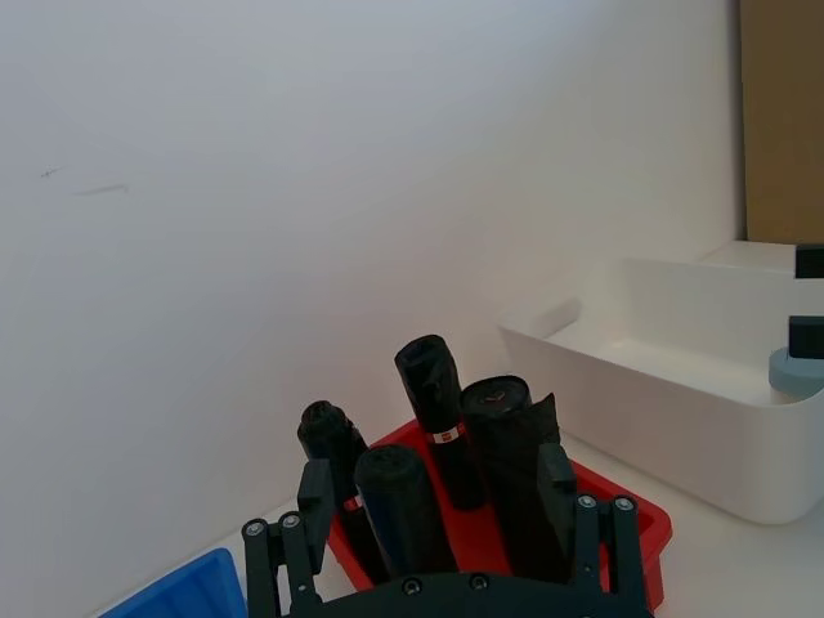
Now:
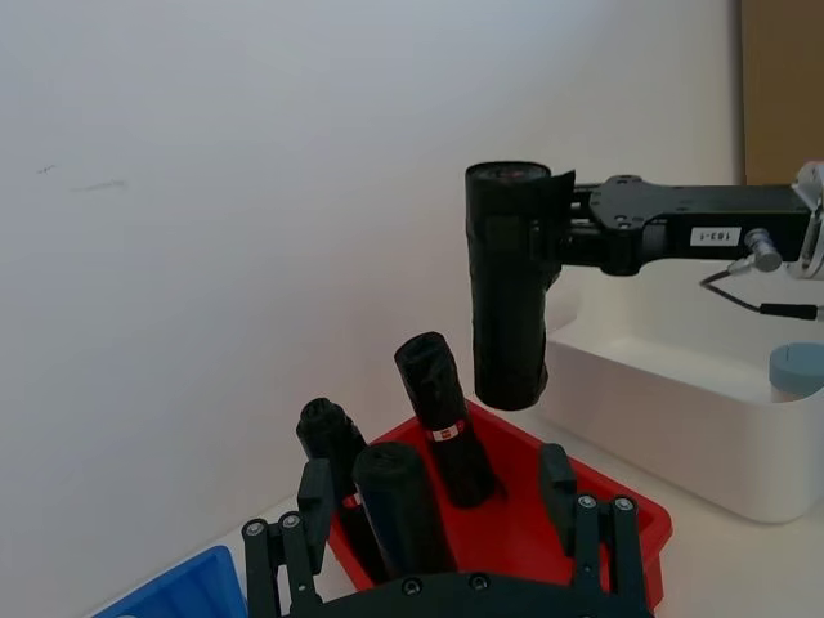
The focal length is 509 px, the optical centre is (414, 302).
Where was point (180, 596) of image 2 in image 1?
[182, 599]
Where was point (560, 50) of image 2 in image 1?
[559, 54]
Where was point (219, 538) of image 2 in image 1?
[220, 541]
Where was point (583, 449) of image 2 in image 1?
[584, 451]
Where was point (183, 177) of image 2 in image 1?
[184, 180]
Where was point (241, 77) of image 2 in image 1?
[242, 82]
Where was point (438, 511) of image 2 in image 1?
[439, 513]
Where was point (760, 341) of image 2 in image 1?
[759, 343]
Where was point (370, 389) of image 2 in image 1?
[370, 391]
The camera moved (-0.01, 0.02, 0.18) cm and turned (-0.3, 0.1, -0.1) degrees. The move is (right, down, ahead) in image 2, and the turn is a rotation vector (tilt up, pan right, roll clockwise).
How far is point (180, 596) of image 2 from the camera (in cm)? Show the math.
Same point in image 1: (182, 599)
Lens distortion: small
With the camera's turn undone = (182, 599) rotated by (0.3, -0.1, 0.1) degrees = (181, 595)
Shift in x = 181 - 180 = 1 px, too small to triangulate
Depth by eye ≈ 37.8 cm
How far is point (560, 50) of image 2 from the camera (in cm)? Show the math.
Same point in image 1: (559, 54)
Lens distortion: small
With the camera's turn undone = (559, 54) rotated by (0.3, -0.1, 0.1) degrees = (559, 51)
Shift in x = 559 - 560 = -1 px, too small to triangulate
Depth by eye ≈ 60.1 cm
